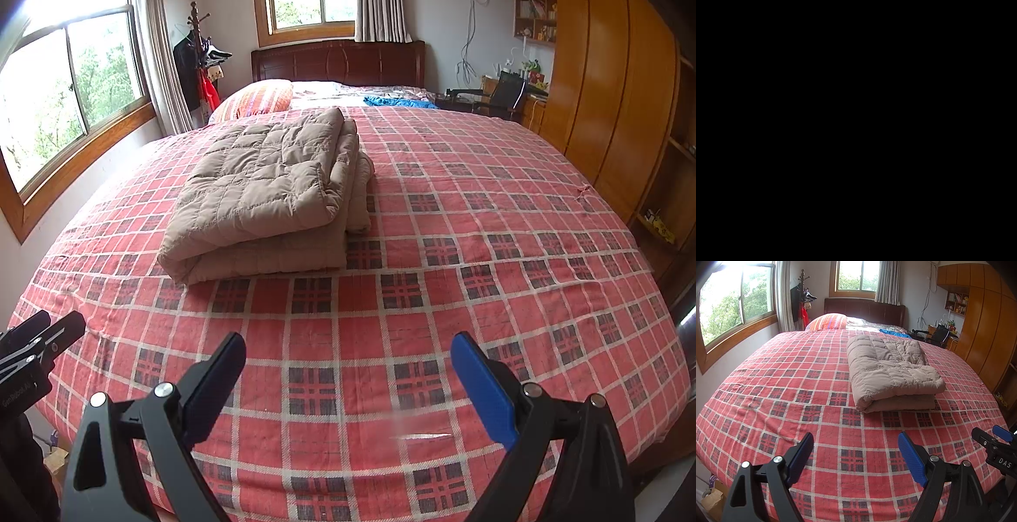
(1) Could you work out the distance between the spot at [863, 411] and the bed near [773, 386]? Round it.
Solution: I get 30 centimetres.
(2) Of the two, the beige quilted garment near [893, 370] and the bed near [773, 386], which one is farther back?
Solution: The bed is deeper.
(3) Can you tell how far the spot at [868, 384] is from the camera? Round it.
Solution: It's 27 centimetres away.
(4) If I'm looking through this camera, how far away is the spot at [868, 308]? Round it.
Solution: 237 centimetres or so.
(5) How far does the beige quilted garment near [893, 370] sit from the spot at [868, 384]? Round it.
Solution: About 7 centimetres apart.
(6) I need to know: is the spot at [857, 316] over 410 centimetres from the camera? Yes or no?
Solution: No.
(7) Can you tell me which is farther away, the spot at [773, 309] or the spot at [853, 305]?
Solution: The spot at [853, 305] is the more distant one.
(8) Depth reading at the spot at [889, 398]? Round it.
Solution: 29 centimetres, roughly.
